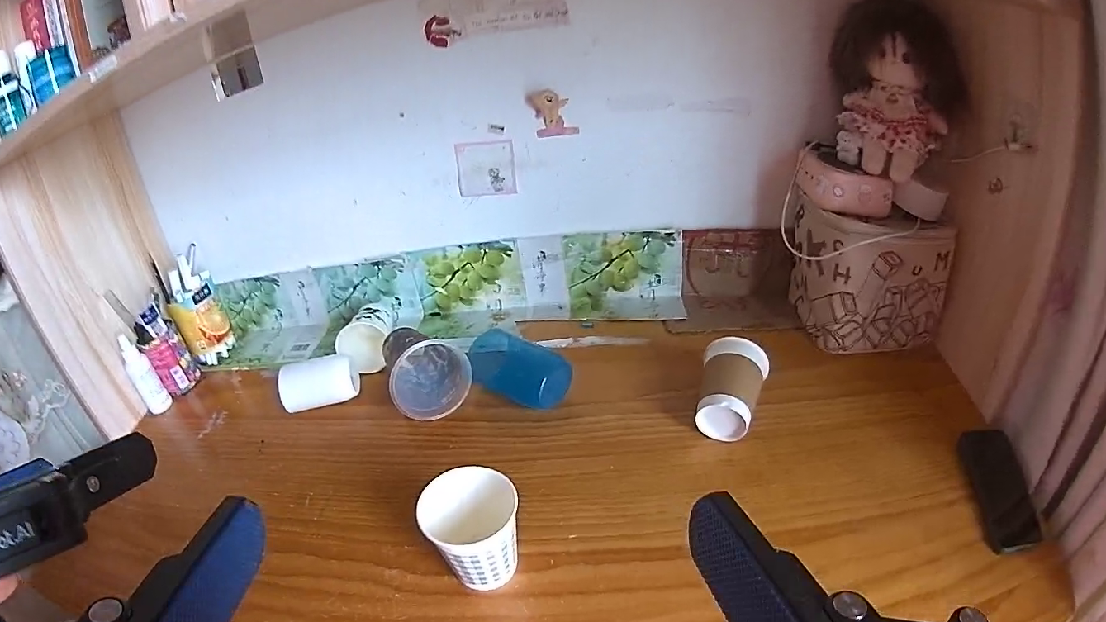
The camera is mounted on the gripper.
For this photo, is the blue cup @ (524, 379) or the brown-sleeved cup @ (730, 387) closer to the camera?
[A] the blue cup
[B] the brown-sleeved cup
[B]
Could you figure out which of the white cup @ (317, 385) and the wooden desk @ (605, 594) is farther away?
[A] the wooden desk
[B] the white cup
[B]
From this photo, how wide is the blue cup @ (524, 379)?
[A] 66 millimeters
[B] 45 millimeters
[A]
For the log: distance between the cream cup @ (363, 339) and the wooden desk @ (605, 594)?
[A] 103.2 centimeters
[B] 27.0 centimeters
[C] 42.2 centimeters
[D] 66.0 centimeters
[C]
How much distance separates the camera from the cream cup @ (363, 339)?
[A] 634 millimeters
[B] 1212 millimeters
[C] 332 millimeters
[A]
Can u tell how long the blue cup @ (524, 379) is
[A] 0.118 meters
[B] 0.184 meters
[A]
